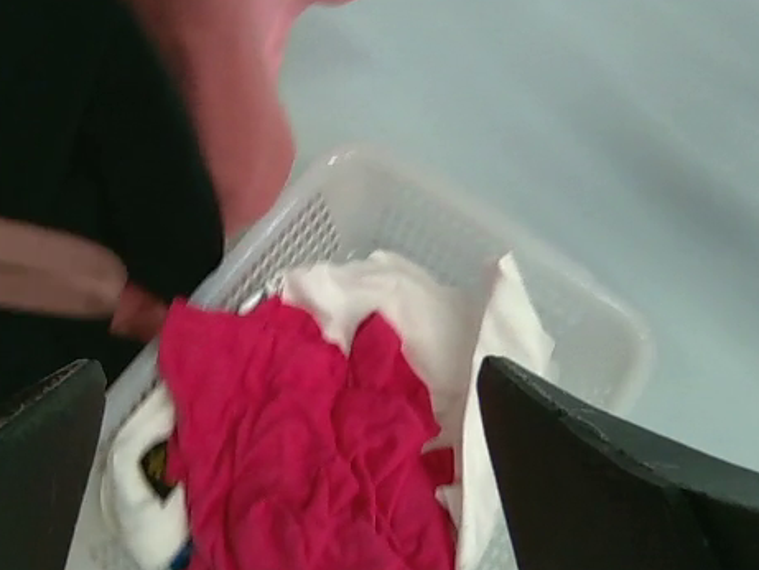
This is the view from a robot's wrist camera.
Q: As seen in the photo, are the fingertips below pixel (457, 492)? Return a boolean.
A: False.
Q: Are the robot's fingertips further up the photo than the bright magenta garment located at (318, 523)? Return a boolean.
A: True.
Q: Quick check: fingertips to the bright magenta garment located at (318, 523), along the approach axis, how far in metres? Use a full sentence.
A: The fingertips would draw level with the bright magenta garment located at (318, 523) after a forward move of 0.065 m.
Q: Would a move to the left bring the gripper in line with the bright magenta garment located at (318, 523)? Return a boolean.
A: False
